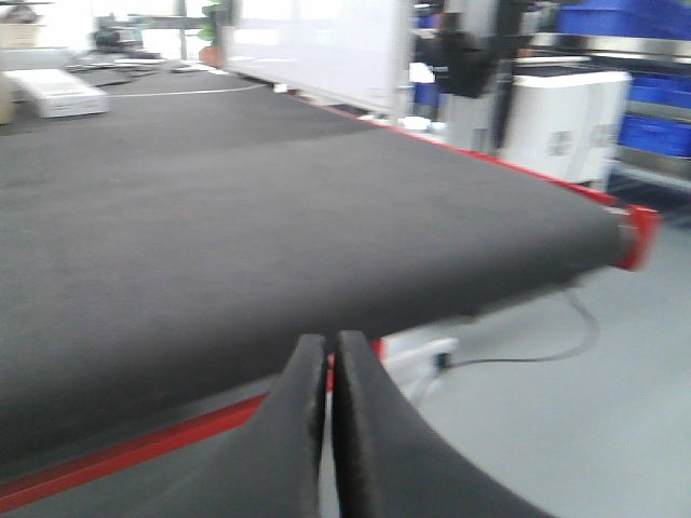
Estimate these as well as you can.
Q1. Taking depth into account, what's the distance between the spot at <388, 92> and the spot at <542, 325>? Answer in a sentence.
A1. Between the spot at <388, 92> and the spot at <542, 325>, the distance is 42.4 inches.

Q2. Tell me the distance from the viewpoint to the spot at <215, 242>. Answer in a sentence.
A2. In this image, the depth of the spot at <215, 242> is roughly 24.2 inches.

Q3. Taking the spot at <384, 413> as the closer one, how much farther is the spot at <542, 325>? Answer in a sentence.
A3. Depth-wise, the spot at <542, 325> exceeds the spot at <384, 413> by 71.0 inches.

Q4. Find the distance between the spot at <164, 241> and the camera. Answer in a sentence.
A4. The camera is separated from the spot at <164, 241> by 24.3 inches.

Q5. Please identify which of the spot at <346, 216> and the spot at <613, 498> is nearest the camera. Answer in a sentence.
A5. Between the spot at <346, 216> and the spot at <613, 498>, the one closer to the camera is the spot at <346, 216>.

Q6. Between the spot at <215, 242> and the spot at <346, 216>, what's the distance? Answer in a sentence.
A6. The straight-line distance between the spot at <215, 242> and the spot at <346, 216> is 6.9 inches.

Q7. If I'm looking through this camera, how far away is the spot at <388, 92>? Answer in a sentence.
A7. The distance from the camera to the spot at <388, 92> is 51.1 inches.

